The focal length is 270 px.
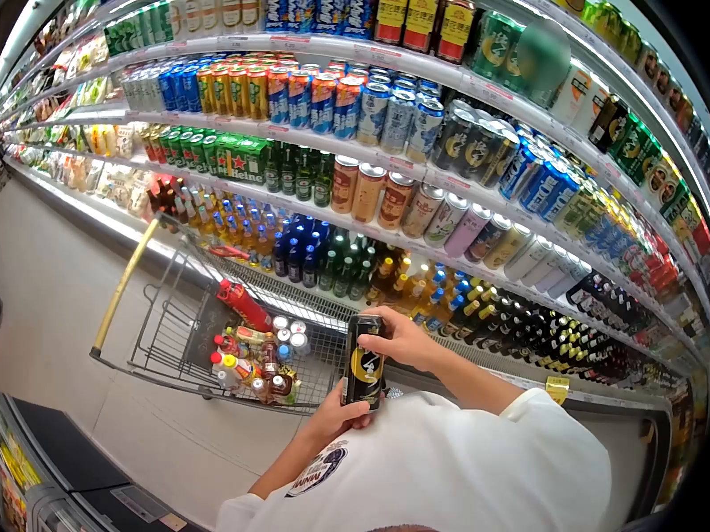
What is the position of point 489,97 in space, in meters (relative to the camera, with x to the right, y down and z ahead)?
(0.290, -0.346, 0.437)

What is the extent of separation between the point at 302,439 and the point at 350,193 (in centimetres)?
69.1

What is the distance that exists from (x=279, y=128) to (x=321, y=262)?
564 mm

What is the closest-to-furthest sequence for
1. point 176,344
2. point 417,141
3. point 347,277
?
1. point 417,141
2. point 176,344
3. point 347,277

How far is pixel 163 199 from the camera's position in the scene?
988 mm

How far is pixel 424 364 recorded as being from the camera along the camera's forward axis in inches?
16.12

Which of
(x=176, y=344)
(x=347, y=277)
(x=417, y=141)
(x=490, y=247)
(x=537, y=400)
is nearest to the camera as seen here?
(x=537, y=400)

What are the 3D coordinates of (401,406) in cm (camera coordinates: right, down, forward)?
(7.7, 21.8, 38.1)

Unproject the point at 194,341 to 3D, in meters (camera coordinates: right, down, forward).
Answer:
(-0.517, 0.252, 0.752)

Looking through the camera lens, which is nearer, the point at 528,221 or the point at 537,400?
the point at 537,400

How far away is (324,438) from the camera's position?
0.375m

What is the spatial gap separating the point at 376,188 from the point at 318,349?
664 mm

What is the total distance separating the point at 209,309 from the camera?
84.9 cm

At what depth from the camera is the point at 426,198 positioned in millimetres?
759

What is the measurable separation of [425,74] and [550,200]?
0.470 meters

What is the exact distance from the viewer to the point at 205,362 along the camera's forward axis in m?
0.786

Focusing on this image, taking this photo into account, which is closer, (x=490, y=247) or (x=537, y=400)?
(x=537, y=400)

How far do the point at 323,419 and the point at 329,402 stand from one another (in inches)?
1.66

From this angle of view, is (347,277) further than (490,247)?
Yes

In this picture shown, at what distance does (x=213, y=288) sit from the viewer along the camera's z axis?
33.91 inches

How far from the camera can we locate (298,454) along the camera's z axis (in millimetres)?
366

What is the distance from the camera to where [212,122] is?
676 millimetres

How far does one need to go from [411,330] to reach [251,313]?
2.373 feet
